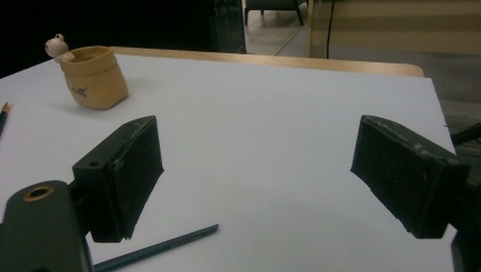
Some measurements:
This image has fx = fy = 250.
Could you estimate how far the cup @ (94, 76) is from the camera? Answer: 34.5 cm
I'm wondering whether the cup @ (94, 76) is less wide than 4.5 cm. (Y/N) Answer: N
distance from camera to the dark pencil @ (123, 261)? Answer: 18.2 cm
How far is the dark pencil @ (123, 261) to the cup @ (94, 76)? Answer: 26.8 cm
